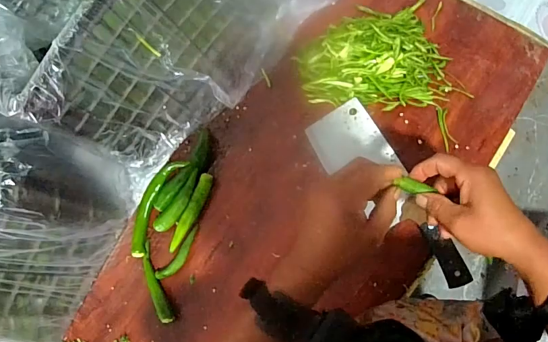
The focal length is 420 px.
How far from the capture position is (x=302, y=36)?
60.9 centimetres

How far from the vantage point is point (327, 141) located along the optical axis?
556 mm

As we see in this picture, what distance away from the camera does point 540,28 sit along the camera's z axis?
0.510m

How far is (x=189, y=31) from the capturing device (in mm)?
542

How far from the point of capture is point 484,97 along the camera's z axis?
0.504m

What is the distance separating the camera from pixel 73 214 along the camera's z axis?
53.5 centimetres

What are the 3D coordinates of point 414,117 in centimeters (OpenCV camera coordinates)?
(18.6, -7.3, 53.0)

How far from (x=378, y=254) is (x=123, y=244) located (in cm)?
38.8

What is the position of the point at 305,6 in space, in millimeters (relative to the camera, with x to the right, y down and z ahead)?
(44, -255, 603)

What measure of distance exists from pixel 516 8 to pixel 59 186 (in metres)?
0.706

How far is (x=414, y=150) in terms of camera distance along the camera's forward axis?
1.723 feet

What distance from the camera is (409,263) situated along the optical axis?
1.604ft

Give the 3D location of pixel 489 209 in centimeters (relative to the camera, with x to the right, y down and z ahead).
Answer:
(17.5, 3.0, 30.5)

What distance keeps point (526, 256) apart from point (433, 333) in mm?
123

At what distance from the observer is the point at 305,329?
349mm
